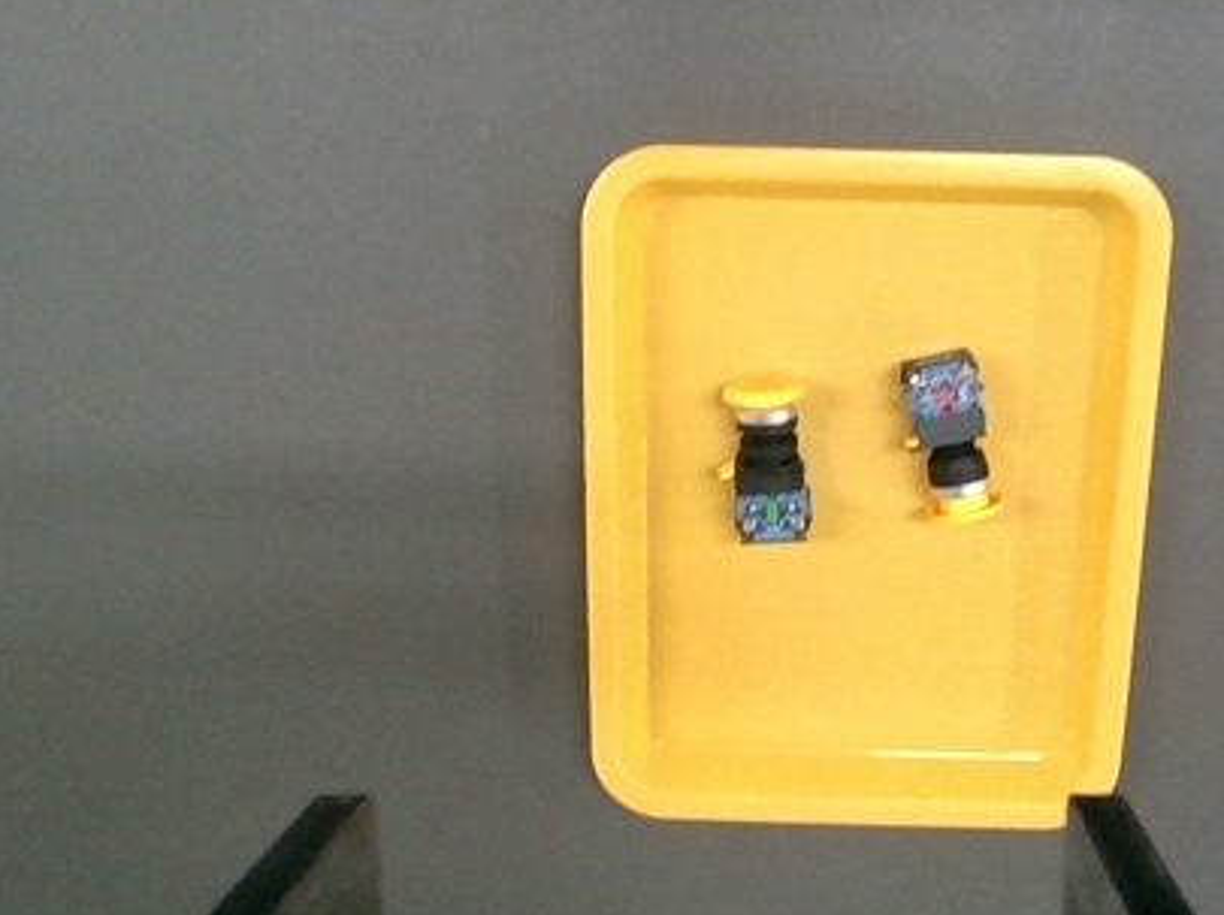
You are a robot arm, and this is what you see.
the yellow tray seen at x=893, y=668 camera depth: 23.8 in
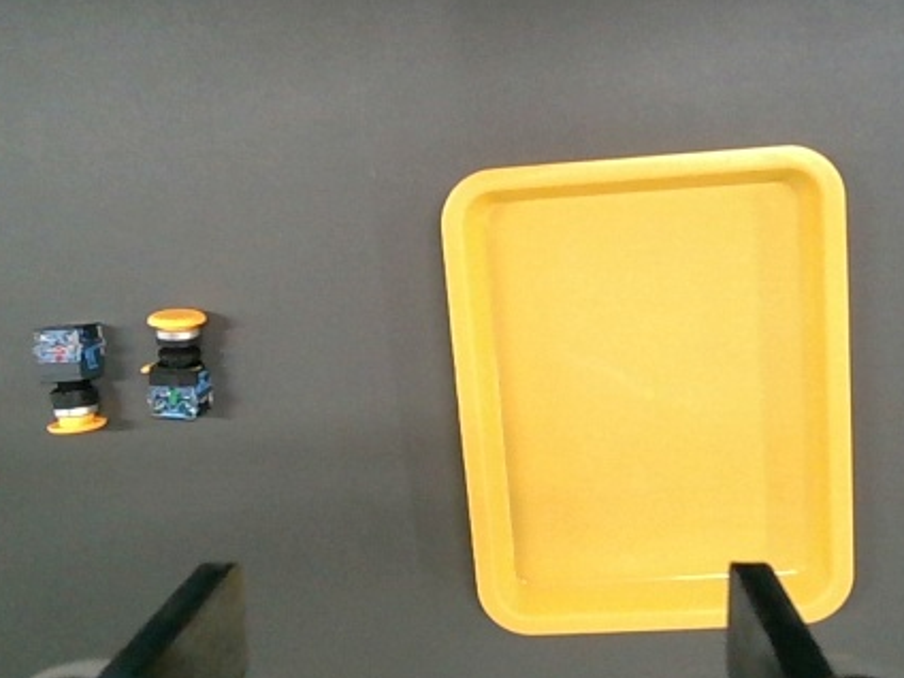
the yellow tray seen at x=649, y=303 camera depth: 22.8 in
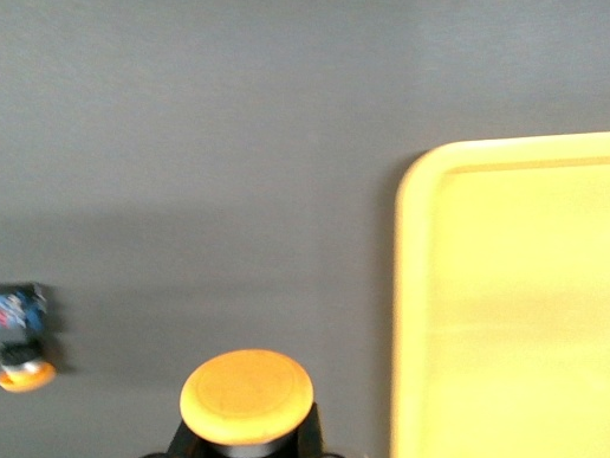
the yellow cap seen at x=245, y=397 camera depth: 5.1 in
